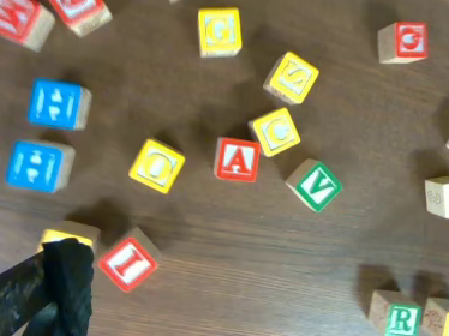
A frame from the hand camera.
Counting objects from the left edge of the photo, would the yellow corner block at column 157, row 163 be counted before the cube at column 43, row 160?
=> No
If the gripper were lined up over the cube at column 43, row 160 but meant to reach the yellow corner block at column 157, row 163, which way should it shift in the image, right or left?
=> Right
